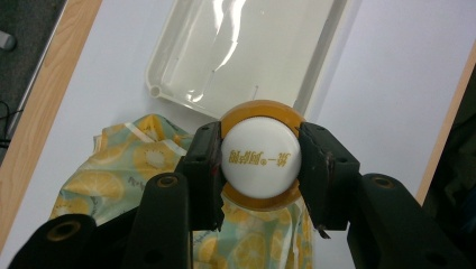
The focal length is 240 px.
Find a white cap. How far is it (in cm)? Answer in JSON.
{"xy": [259, 145], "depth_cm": 9.6}
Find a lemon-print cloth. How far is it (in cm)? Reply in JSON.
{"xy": [263, 240], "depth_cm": 28.4}
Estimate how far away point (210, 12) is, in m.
0.340
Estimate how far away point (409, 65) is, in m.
0.306
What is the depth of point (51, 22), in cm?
111.0
